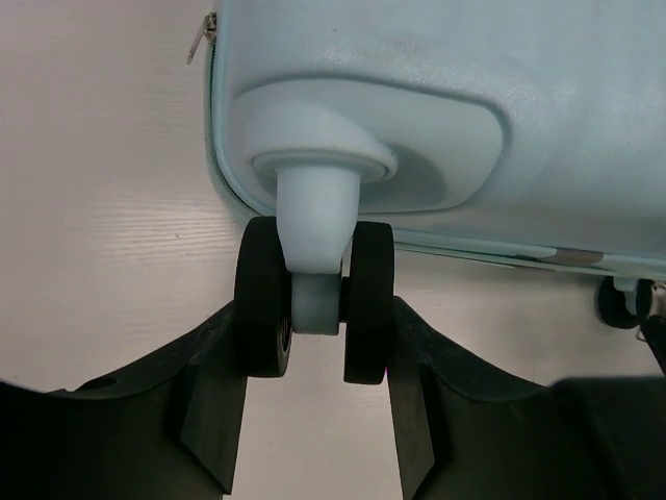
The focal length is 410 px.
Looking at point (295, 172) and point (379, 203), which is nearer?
point (295, 172)

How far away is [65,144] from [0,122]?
43 millimetres

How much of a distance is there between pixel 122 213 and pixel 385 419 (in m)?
0.270

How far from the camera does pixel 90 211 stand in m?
0.300

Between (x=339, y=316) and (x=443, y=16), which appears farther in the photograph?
(x=339, y=316)

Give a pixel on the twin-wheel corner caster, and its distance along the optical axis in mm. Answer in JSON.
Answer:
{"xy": [312, 271], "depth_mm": 120}

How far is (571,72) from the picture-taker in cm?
10.8

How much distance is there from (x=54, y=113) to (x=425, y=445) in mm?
345

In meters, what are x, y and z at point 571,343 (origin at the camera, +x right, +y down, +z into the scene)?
(0.228, 0.084, 0.390)

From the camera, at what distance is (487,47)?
10.1cm

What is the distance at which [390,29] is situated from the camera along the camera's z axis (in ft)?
0.312

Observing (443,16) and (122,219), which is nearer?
(443,16)

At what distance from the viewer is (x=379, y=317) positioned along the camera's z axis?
0.119 m

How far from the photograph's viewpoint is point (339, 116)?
10.2cm

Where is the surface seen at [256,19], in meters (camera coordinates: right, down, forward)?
(-0.019, -0.056, 0.096)

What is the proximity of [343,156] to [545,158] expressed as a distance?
6.0 cm

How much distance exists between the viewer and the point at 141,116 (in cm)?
31.0

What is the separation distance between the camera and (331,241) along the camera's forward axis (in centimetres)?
11.4
